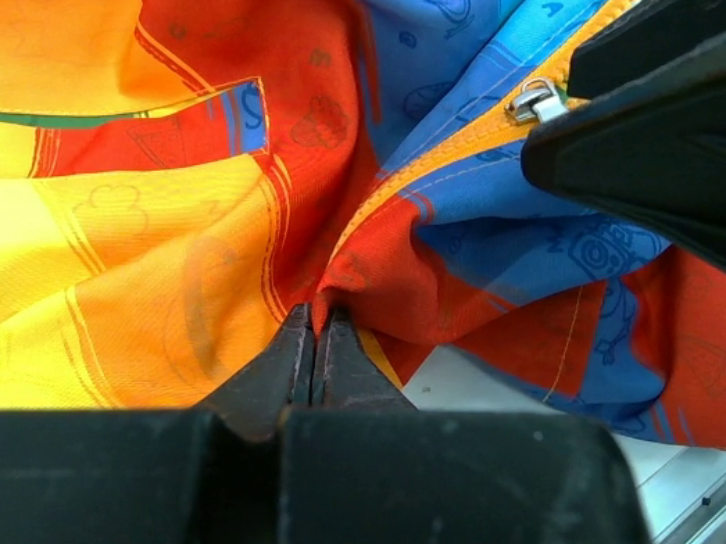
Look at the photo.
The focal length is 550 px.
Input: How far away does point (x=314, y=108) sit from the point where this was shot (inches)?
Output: The camera sees point (x=314, y=108) at a depth of 6.4 in.
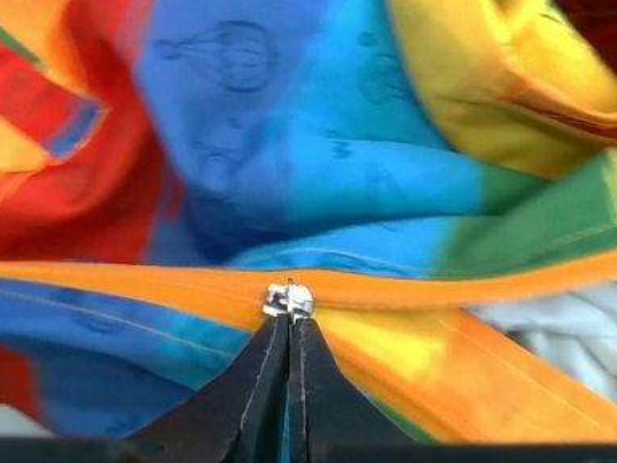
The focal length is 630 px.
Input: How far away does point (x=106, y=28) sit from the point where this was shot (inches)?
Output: The camera sees point (x=106, y=28) at a depth of 7.4 in.
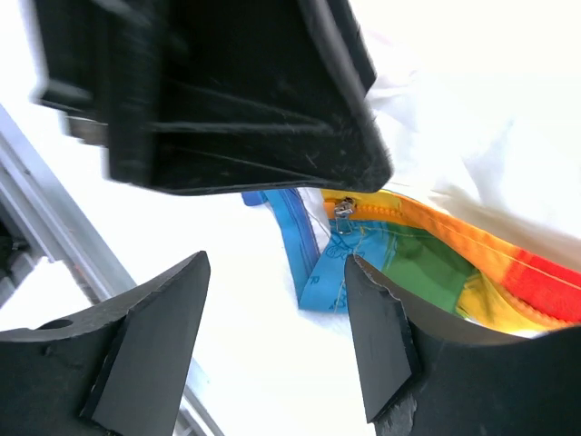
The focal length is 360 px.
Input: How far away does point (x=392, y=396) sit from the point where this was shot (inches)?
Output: The camera sees point (x=392, y=396) at a depth of 3.3 in.
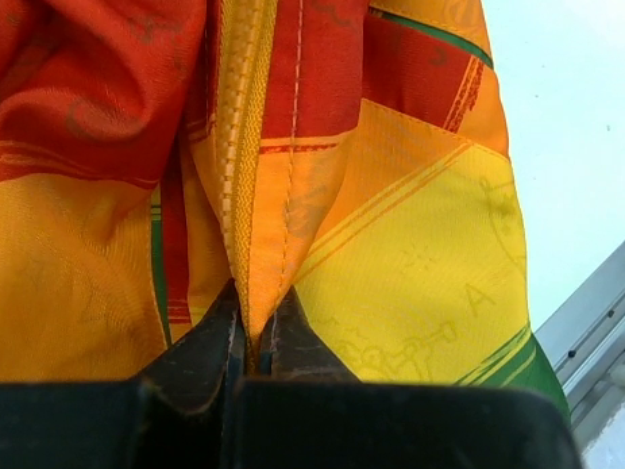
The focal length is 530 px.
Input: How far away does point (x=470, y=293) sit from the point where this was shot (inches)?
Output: The camera sees point (x=470, y=293) at a depth of 6.1 in.
